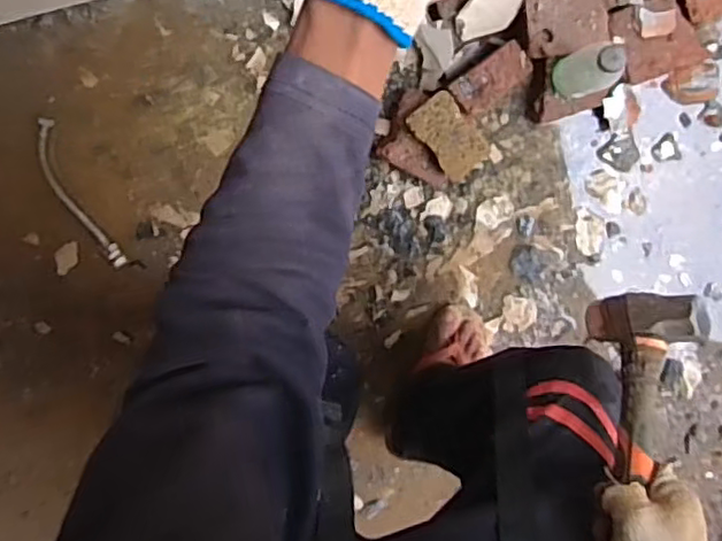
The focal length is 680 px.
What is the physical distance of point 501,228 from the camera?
980mm

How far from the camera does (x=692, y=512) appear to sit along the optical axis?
52.7 cm

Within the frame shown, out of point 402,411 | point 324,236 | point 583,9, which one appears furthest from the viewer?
point 402,411

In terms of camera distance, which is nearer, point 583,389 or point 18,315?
point 583,389

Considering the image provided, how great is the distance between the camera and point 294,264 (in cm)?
32.0

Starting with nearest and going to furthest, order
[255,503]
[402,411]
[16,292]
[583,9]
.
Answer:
[255,503] → [583,9] → [402,411] → [16,292]

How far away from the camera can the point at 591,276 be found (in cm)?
98.6

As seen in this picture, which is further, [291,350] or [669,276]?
[669,276]

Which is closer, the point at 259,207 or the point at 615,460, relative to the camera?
the point at 259,207

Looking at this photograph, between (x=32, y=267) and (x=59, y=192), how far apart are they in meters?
0.12

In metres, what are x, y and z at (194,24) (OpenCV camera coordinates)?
(-0.232, -0.347, 0.923)

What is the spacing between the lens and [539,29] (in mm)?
832

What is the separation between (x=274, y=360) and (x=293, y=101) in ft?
0.39

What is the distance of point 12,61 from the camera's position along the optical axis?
3.079ft

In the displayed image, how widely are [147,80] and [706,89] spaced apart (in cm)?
78.6

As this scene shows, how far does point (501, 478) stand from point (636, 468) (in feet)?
0.36

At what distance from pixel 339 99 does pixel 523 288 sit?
745mm

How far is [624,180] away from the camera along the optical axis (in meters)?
0.95

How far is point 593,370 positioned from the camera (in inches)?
26.09

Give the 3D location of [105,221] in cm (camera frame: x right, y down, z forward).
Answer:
(-37.2, -7.6, 99.6)

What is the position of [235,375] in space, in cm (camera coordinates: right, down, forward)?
(-5.7, 4.6, 31.9)

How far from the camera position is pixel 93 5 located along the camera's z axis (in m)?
0.92

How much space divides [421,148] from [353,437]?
17.50 inches
